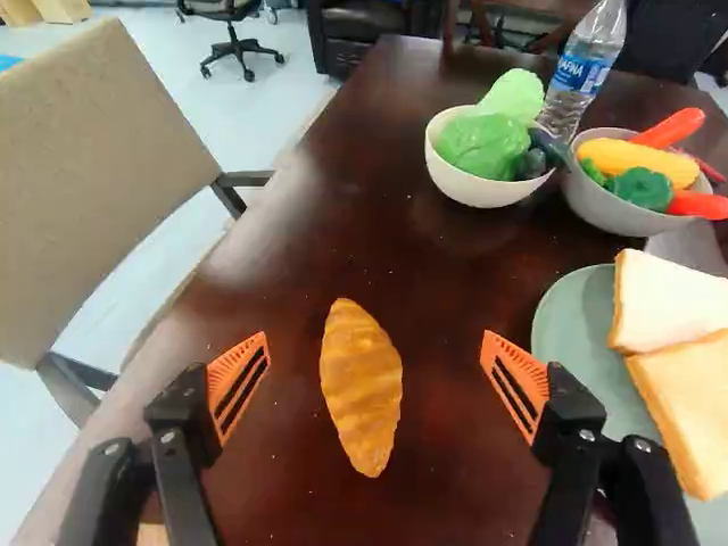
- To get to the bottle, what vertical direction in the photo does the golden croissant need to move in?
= up
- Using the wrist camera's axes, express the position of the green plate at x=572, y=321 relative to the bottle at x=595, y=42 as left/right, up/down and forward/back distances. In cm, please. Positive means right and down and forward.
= -6.7, 32.9, -4.3
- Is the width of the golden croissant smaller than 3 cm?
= nope
